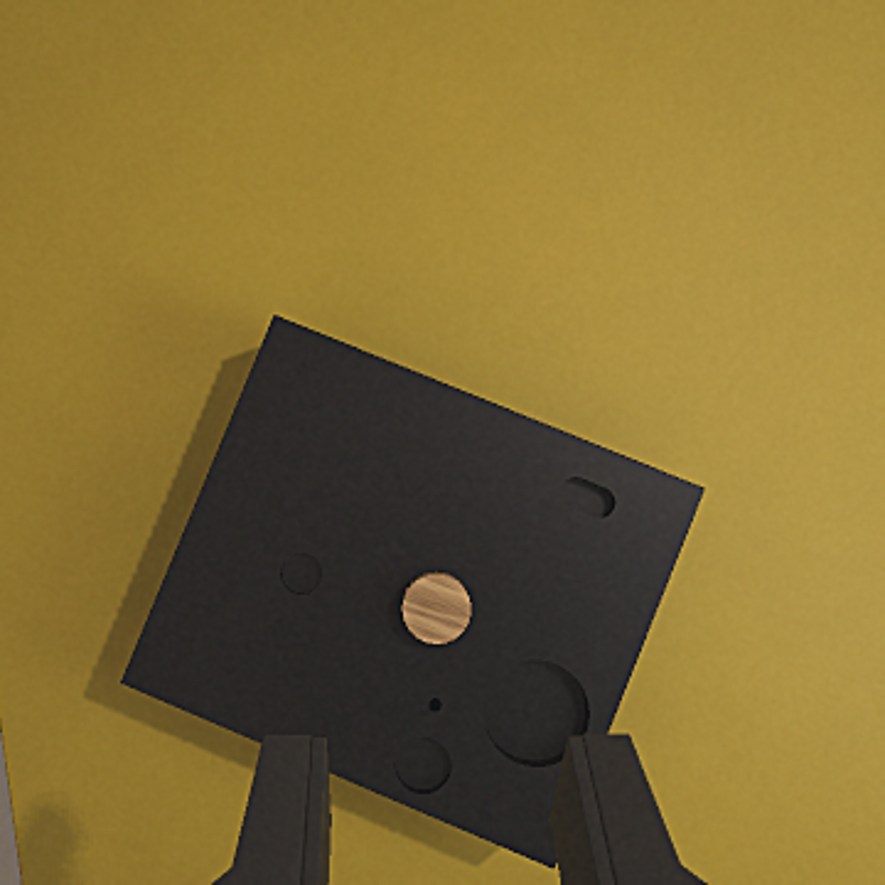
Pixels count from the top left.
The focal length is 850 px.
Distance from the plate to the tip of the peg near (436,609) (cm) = 1.0
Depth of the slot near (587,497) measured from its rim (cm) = 0.6
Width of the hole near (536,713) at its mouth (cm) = 4.3
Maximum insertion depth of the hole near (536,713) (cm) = 0.8
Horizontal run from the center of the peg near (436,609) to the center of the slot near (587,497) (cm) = 7.6
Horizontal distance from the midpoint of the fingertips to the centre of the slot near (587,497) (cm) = 7.8
